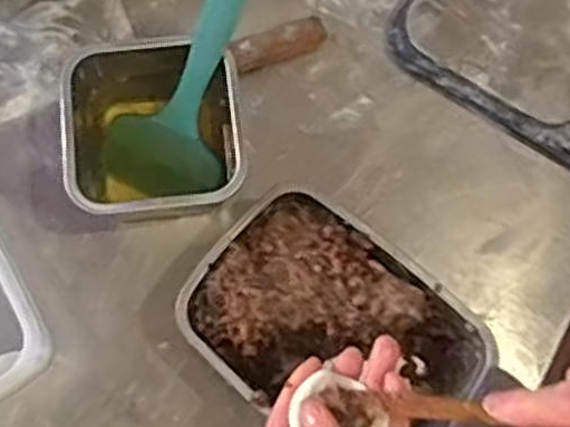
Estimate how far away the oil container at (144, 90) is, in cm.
59.8
